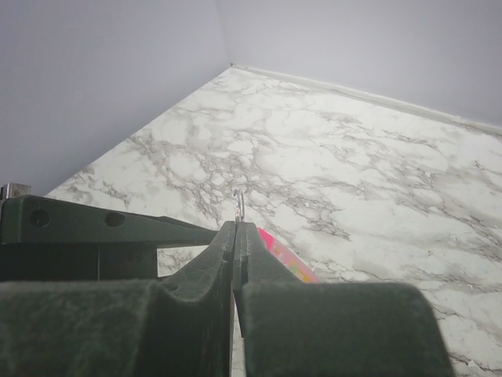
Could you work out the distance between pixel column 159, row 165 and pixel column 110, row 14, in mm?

330 millimetres

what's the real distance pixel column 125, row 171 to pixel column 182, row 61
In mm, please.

353 millimetres

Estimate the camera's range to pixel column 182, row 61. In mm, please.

806 millimetres

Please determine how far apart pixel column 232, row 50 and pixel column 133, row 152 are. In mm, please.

434 millimetres

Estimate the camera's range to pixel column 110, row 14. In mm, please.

630 millimetres

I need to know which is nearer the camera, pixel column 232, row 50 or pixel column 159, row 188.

pixel column 159, row 188

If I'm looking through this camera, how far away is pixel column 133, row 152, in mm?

674 millimetres

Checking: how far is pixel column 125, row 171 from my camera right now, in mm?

636 millimetres

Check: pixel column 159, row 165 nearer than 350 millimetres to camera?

no

